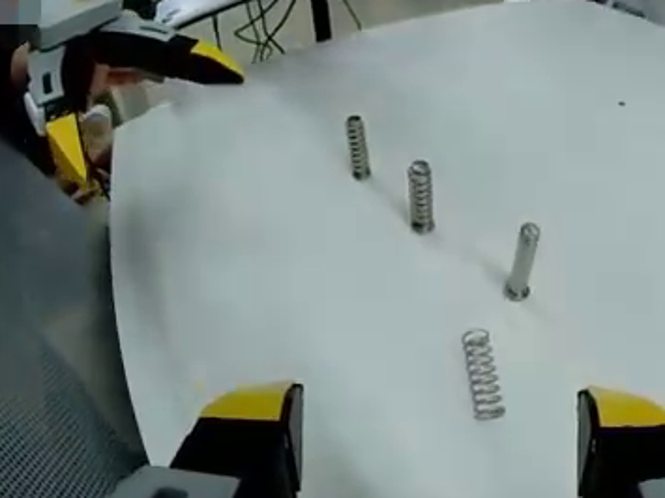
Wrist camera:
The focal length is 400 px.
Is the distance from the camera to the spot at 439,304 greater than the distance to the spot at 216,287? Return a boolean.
False

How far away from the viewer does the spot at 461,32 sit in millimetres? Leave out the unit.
606

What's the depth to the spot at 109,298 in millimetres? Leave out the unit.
330

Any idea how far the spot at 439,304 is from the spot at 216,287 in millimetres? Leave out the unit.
164

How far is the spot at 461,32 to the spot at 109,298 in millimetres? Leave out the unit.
670

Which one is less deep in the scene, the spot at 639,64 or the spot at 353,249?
spot at 353,249

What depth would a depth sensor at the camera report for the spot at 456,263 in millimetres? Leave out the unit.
264

